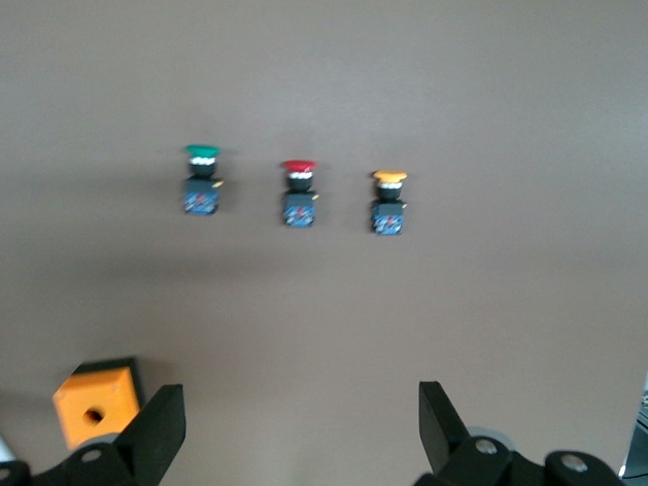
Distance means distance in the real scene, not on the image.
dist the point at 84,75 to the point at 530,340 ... 68.7 centimetres
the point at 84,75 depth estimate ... 44.1 centimetres
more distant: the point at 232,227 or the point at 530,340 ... the point at 530,340
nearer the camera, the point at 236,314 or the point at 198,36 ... the point at 198,36
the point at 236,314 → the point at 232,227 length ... 12.0 centimetres
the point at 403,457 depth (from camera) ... 62.9 centimetres
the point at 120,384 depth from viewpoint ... 47.9 centimetres
